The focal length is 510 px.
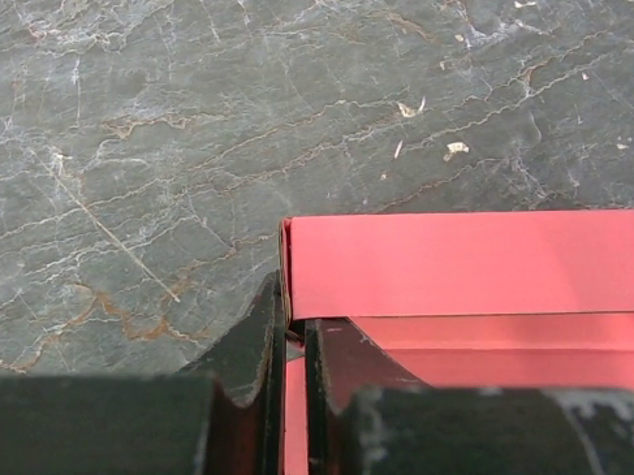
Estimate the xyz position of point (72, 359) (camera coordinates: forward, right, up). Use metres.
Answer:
(0.183, -0.088, -0.044)

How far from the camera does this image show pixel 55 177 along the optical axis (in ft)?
0.662

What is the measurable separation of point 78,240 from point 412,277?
0.142 meters

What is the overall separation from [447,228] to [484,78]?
0.125 metres

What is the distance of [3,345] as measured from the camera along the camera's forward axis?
18.4 centimetres

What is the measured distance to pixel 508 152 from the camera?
20.1 cm

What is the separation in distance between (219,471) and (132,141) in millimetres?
177

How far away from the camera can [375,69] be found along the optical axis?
0.695 ft

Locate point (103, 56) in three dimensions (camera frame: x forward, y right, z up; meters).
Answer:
(0.216, -0.093, 0.079)

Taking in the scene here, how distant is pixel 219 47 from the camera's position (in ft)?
0.710

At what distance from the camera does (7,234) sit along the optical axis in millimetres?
196

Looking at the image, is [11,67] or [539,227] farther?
[11,67]

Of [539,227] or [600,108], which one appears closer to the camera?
[539,227]

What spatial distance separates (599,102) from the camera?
0.206 metres

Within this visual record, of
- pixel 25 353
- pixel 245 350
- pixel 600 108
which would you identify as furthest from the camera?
pixel 600 108

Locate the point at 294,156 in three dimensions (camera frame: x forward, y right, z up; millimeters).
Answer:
(202, -9, 32)

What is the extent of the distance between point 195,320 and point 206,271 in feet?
0.061

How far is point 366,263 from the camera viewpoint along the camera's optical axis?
4.28 inches

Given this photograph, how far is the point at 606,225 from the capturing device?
0.363ft

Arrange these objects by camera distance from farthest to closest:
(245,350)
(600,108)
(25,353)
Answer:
1. (600,108)
2. (25,353)
3. (245,350)

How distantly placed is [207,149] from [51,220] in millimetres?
67

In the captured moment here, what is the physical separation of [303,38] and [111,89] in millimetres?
85
